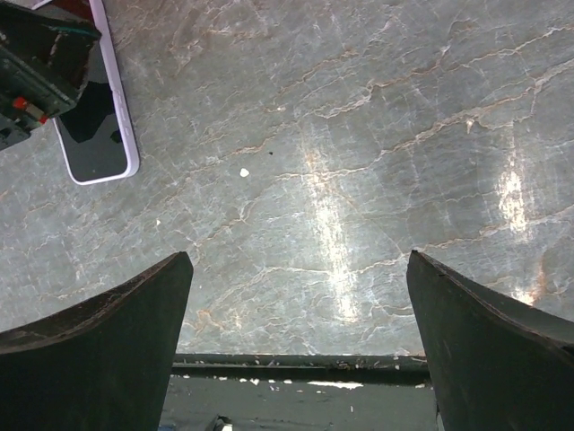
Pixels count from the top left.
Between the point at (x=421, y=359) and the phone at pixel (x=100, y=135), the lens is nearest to the point at (x=421, y=359).
